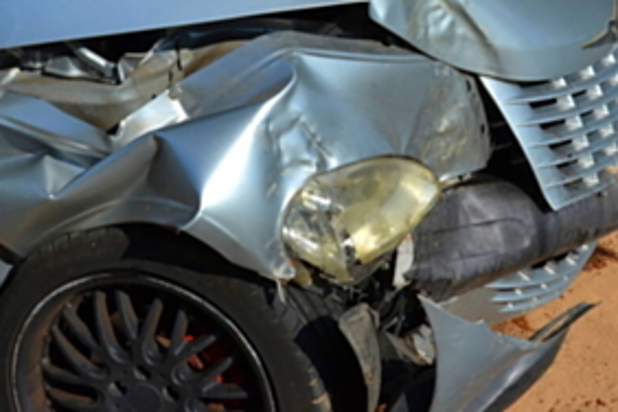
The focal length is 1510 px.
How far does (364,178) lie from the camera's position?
3337 millimetres

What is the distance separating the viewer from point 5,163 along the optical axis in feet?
11.0

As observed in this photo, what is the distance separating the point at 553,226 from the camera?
3675 millimetres

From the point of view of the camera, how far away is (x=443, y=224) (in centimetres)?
354

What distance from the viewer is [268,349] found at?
3.32m

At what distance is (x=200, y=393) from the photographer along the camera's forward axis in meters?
3.47

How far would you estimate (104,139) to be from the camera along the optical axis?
3.38 meters

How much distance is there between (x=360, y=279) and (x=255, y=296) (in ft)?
0.79

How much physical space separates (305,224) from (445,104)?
53 centimetres

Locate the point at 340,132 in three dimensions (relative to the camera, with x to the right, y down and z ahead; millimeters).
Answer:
(70, -161, 3296)

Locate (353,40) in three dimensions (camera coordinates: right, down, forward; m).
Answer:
(0.11, -0.39, 3.58)

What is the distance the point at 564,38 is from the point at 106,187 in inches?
48.5

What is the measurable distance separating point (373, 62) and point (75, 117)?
2.26 ft

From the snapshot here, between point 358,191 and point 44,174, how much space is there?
0.69 meters

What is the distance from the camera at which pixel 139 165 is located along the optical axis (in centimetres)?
322

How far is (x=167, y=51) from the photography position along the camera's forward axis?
3.53m

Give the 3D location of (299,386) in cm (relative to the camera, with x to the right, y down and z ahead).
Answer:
(-2, 40, 332)

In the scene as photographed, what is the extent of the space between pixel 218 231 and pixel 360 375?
477 mm
